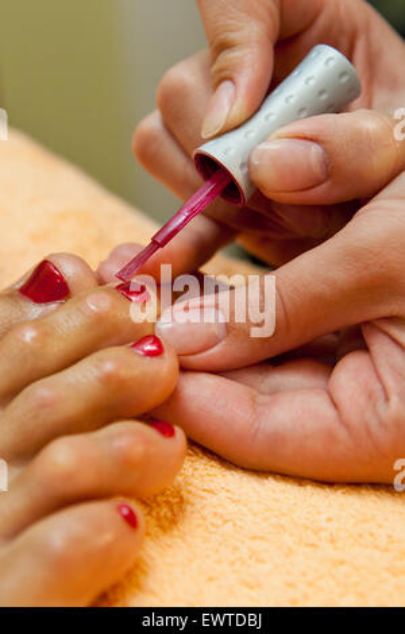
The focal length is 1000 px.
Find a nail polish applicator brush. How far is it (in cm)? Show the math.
Position in the image: (238, 145)
Edge pixels: (119, 274), (343, 55)
Span in pixels = √((343 - 119)² + (274 - 55)²) = 313 px
Real span ≈ 6.3 cm
Depth = focal length · real span / span in pixels = 1000 · 6.3 / 313 = 20.1 cm
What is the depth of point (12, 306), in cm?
19.9
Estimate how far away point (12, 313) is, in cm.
19.8
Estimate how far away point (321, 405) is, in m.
0.191
